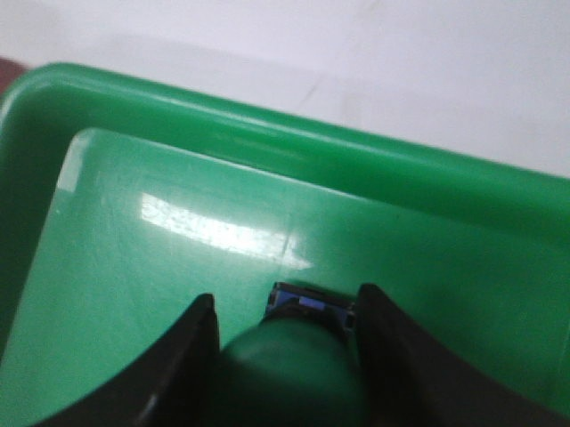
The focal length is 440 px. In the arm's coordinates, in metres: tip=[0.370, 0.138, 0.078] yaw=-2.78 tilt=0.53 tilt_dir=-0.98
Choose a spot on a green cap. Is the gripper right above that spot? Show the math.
Green cap: at (294, 374)
Going straight down, the gripper lands at: (293, 323)
Error right in the image ≈ 0.003 m
Error up in the image ≈ -0.007 m
Image right, in the arm's axes = (cos(yaw), sin(yaw)) = (cos(-2.78), sin(-2.78)) = (-0.935, -0.354)
Image up, in the arm's axes = (-sin(yaw), cos(yaw)) = (0.354, -0.935)
Move = error right × image right + error up × image up = 0.003 × (-0.935, -0.354) + (-0.007) × (0.354, -0.935) = (-0.005, 0.005) m
Goal = tip + move = (0.370, 0.138) + (-0.005, 0.005) = (0.365, 0.143) m
Length of the move = √((-0.005)² + 0.005²) = 0.007 m
Lined up (within 0.02 m)? 0.007 < 0.02, so yes
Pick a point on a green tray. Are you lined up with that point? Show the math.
Green tray: at (161, 241)
Going straight down, the gripper lands at: (293, 323)
Error right in the image ≈ -0.063 m
Error up in the image ≈ 0.027 m
Image right, in the arm's axes = (cos(yaw), sin(yaw)) = (cos(-2.78), sin(-2.78)) = (-0.935, -0.354)
Image up, in the arm's axes = (-sin(yaw), cos(yaw)) = (0.354, -0.935)
Move = error right × image right + error up × image up = -0.063 × (-0.935, -0.354) + 0.027 × (0.354, -0.935) = (0.068, -0.003) m
Goal = tip + move = (0.370, 0.138) + (0.068, -0.003) = (0.438, 0.135) m
Length of the move = √(0.068² + (-0.003)²) = 0.068 m
Lined up (within 0.02 m)? 0.068 ≥ 0.02, so no
